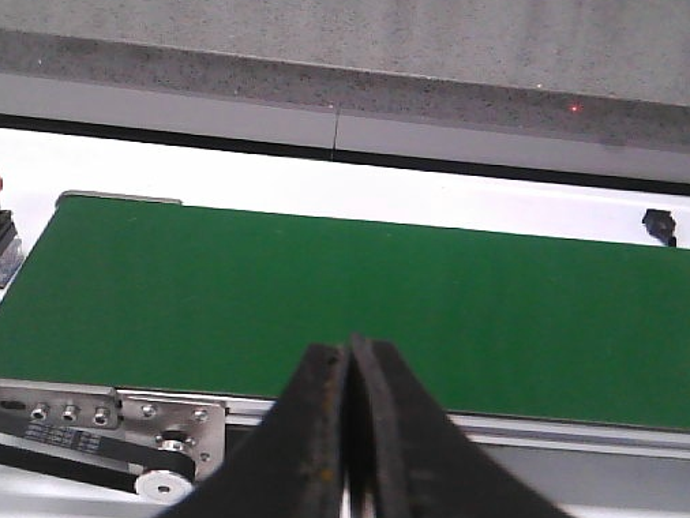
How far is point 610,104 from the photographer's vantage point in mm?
571

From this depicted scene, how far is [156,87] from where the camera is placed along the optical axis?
58.0 centimetres

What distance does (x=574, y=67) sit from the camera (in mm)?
607

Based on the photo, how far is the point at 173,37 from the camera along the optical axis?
0.567 metres

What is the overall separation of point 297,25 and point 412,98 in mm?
135

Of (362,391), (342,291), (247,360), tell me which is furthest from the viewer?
(342,291)

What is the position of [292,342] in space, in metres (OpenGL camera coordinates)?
(-0.028, -0.045, -0.358)

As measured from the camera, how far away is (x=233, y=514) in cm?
6.5

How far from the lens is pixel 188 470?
0.328 metres

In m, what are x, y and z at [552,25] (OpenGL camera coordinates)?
(0.216, 0.243, -0.689)

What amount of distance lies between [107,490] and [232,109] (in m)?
0.352

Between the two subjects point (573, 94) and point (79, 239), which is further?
point (573, 94)

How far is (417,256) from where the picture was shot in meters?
0.422

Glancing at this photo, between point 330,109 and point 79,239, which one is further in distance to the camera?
point 330,109

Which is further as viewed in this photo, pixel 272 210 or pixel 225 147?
pixel 225 147

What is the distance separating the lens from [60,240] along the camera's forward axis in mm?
401

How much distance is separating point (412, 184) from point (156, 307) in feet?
1.009

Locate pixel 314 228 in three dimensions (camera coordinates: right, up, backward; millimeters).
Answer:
(-20, 20, -433)

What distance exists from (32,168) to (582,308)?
1.483 feet

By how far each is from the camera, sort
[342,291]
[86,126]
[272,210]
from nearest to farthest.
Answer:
[342,291] → [272,210] → [86,126]

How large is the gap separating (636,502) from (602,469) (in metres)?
0.024

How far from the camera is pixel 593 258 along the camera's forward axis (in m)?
0.437

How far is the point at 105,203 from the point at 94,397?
0.499 ft
